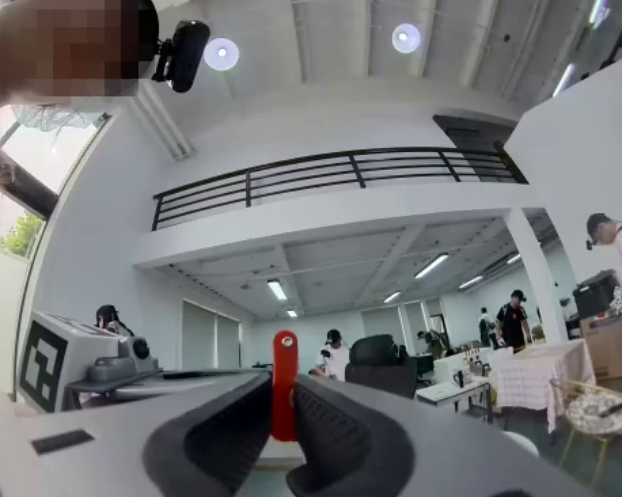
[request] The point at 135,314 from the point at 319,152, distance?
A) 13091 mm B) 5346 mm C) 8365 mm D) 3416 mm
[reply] D)
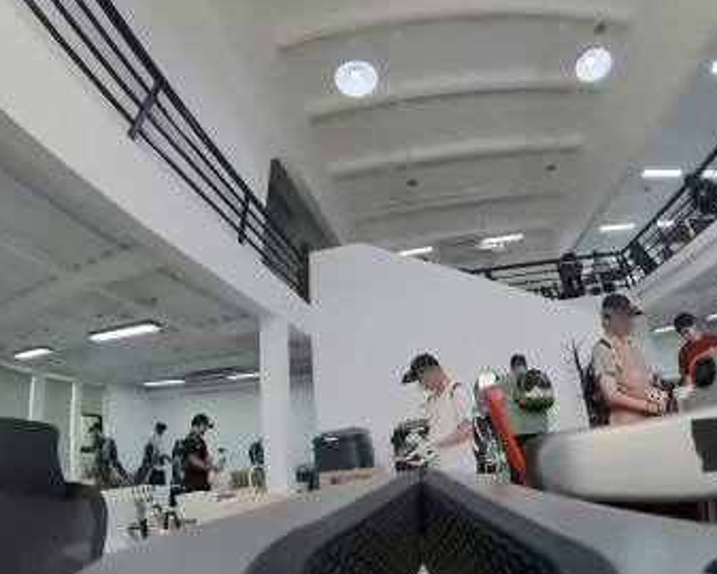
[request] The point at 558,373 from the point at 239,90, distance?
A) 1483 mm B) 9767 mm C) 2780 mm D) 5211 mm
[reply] D)
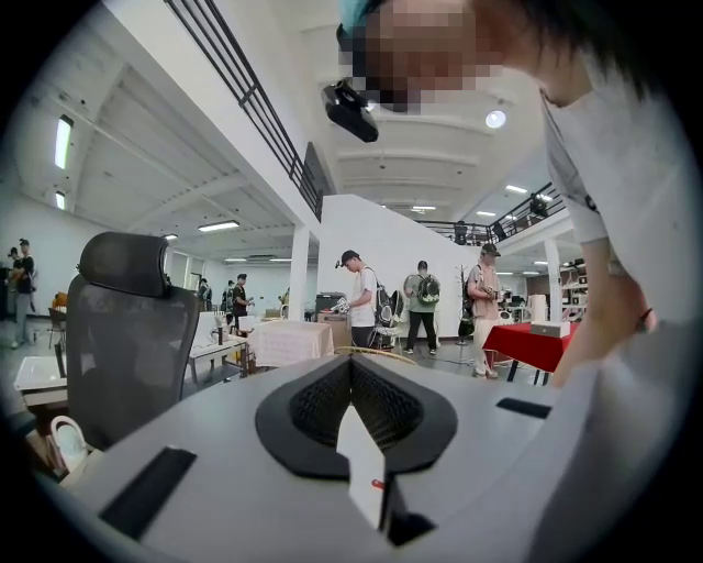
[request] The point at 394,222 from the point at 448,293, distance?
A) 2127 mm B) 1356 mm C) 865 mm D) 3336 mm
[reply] A)
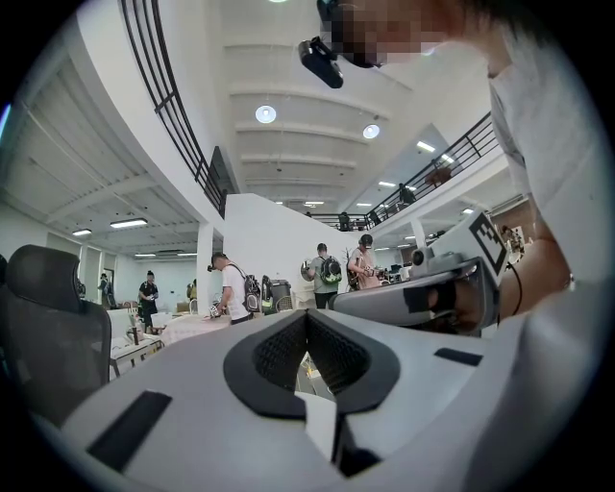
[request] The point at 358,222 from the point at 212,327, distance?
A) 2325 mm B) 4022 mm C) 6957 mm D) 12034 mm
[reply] C)
